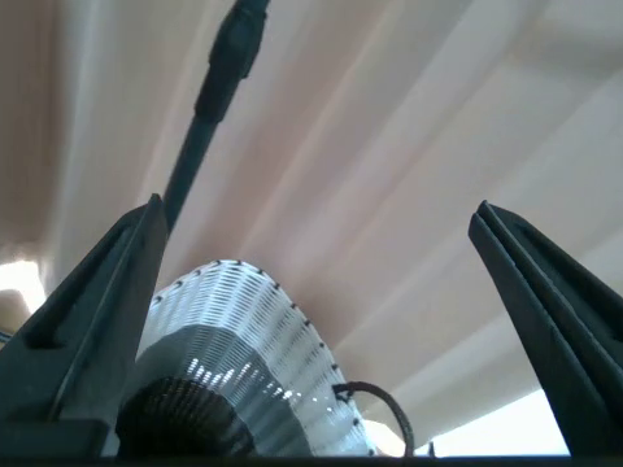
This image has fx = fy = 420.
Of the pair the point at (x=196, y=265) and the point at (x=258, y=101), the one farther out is the point at (x=196, y=265).
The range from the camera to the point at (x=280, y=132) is 60 centimetres.
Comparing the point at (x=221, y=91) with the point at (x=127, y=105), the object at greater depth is the point at (x=127, y=105).
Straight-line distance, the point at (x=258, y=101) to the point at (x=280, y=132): 5 centimetres.
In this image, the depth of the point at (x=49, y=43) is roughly 53 centimetres.
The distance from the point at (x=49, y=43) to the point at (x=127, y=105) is 12 centimetres.
